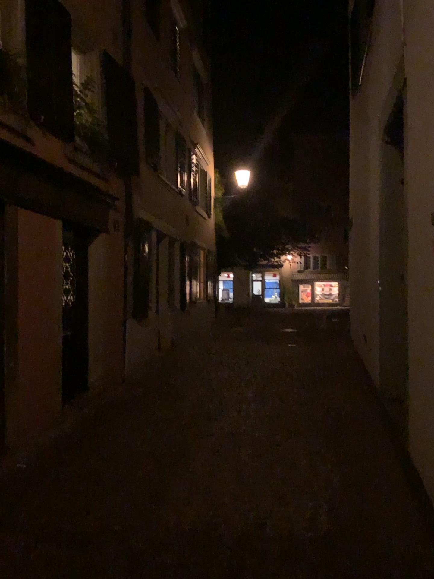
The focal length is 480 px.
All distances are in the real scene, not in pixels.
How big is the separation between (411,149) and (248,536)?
279cm

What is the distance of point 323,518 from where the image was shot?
305 cm

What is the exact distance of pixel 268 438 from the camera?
14.6 ft

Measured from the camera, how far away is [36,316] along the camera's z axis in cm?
447

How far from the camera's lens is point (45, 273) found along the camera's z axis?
4.63 metres

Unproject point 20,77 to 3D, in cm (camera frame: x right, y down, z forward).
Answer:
(-157, -166, 388)

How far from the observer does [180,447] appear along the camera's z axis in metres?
4.32

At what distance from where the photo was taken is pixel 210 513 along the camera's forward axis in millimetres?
3160

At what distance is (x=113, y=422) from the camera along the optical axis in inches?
195

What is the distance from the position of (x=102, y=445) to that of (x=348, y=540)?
237 centimetres

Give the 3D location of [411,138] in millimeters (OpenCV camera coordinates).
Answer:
(1390, -1033, 3436)

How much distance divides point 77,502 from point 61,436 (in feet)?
4.25

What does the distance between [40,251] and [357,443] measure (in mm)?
3371

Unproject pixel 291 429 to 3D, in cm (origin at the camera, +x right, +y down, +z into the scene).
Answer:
(73, 142, 467)

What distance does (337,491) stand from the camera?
3393 mm

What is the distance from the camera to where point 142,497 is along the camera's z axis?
340cm

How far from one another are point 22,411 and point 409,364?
3.23 metres
